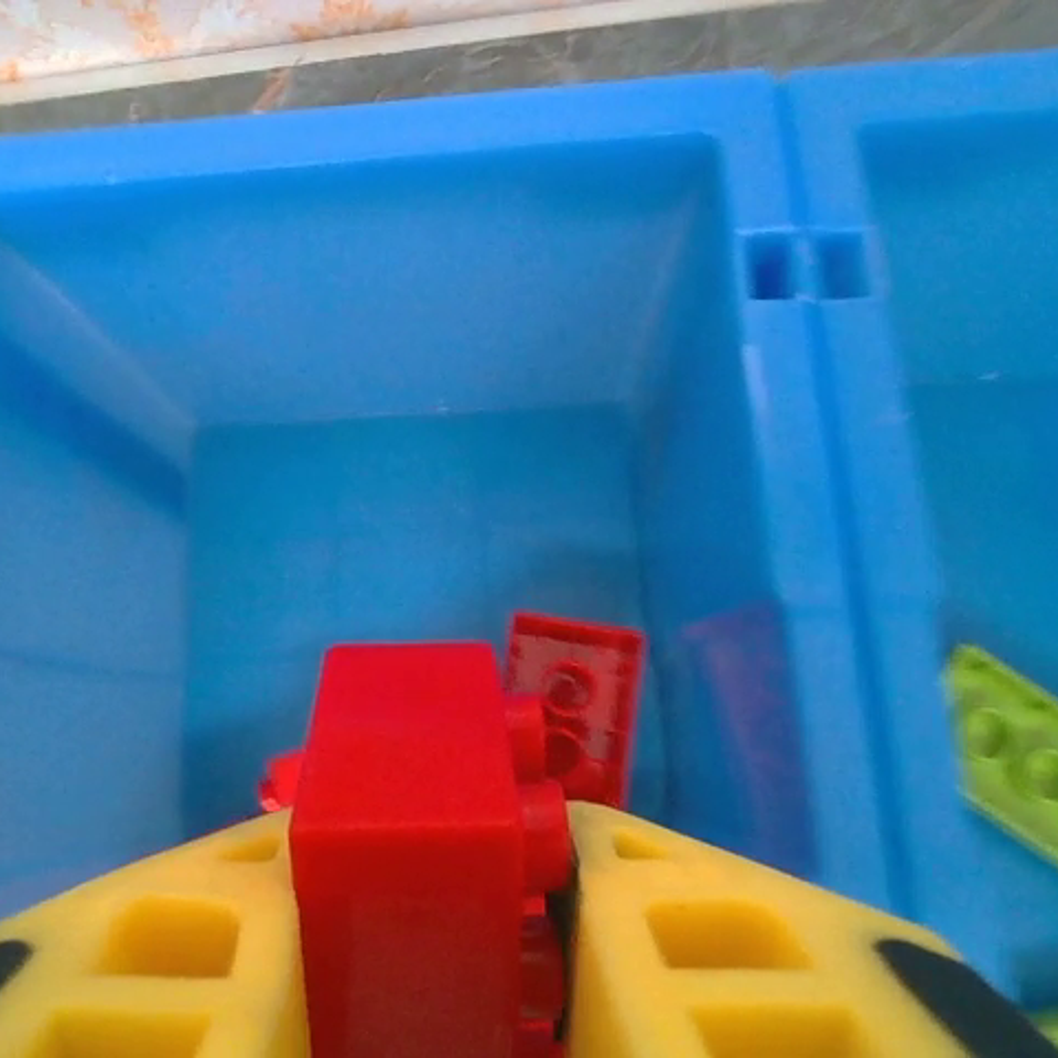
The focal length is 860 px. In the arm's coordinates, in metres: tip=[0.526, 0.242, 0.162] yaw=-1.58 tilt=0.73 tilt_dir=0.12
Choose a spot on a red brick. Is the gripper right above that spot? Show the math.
Red brick: pixel (406, 816)
Going straight down, the gripper lands at: (451, 845)
Offset right in the image ≈ -0.001 m
Offset up in the image ≈ 0.004 m
Image right, in the arm's axes = (cos(yaw), sin(yaw)) = (cos(-1.58), sin(-1.58)) = (-0.009, -1.000)
Image up, in the arm's axes = (-sin(yaw), cos(yaw)) = (1.000, -0.009)
Move = offset right × image right + offset up × image up = -0.001 × (-0.009, -1.000) + 0.004 × (1.000, -0.009) = (0.004, 0.001) m
Goal = tip + move = (0.526, 0.242) + (0.004, 0.001) = (0.530, 0.243) m
Length of the move = √(0.004² + 0.001²) = 0.004 m
Lined up (within 0.02 m)? 0.004 < 0.02, so yes
